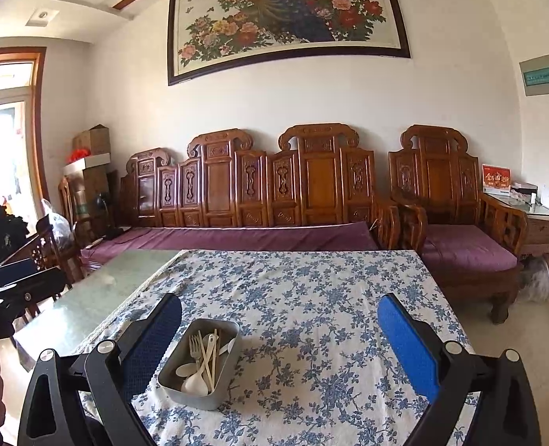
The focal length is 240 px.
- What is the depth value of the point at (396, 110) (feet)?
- Somewhere near 4.3 feet.
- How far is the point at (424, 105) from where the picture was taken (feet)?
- Estimated at 4.1 feet.
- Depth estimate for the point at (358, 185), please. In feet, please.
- It's roughly 4.7 feet from the lens.
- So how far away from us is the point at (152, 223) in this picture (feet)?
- 6.1 feet from the camera.
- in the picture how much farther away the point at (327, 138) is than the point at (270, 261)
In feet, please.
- Depth difference is 1.9 feet.
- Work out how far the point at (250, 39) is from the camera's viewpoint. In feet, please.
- Approximately 4.5 feet.
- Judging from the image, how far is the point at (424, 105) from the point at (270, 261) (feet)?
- Around 4.7 feet.
